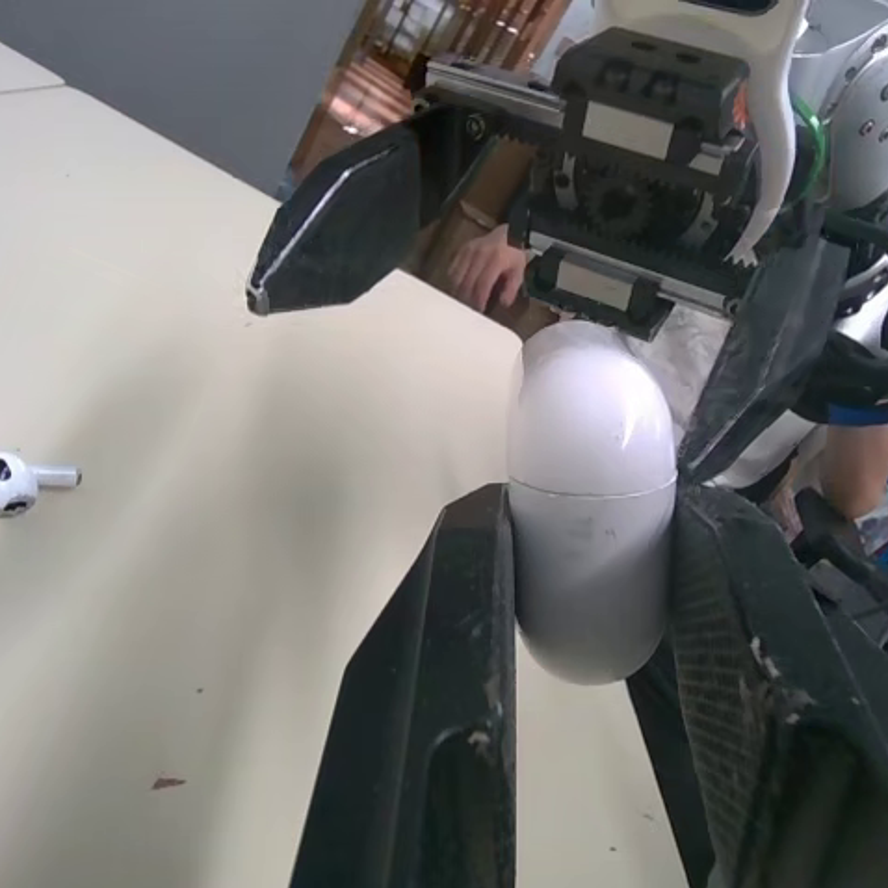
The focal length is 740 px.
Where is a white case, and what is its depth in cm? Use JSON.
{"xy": [586, 502], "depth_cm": 8.3}
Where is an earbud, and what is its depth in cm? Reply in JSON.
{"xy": [4, 483], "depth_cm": 20.9}
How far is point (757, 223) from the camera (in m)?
0.151
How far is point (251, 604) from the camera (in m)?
0.237
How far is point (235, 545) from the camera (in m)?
0.255
